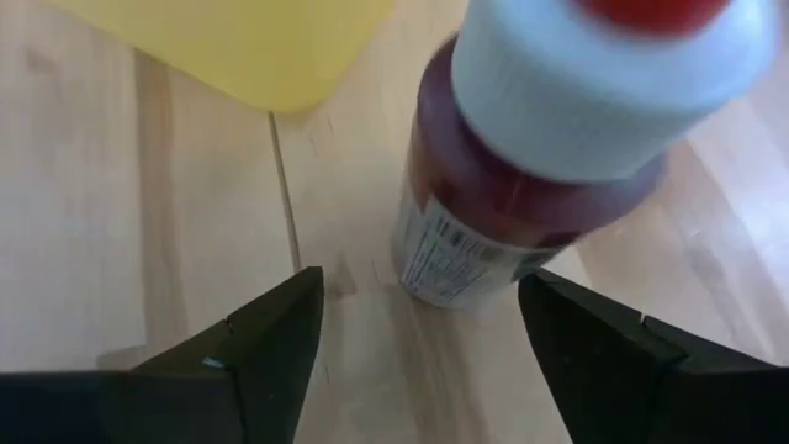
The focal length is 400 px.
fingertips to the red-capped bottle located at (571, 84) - 82 millimeters
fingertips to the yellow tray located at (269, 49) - 107 millimeters
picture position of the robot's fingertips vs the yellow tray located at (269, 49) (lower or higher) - lower
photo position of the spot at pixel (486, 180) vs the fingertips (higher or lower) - higher
